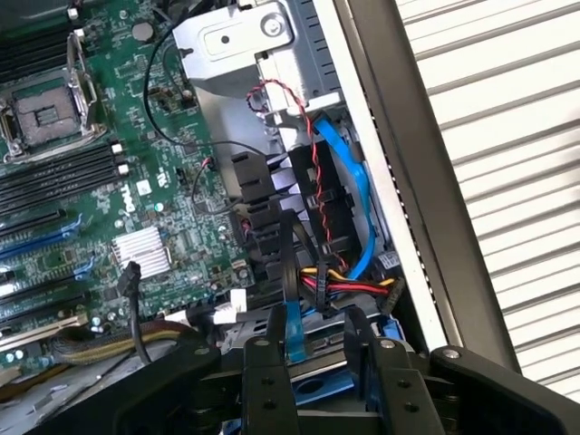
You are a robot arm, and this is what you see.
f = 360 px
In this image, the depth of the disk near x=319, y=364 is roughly 0.21 m.
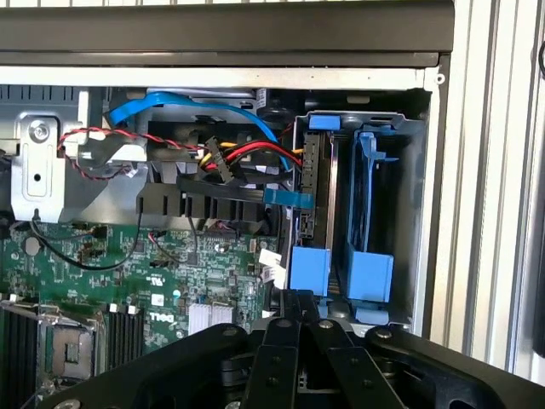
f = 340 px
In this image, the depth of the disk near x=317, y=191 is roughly 0.19 m.
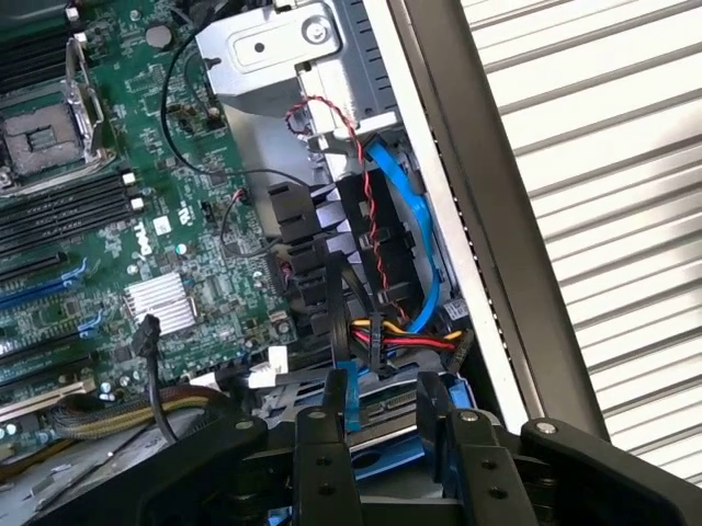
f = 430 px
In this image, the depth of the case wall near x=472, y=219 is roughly 0.20 m.
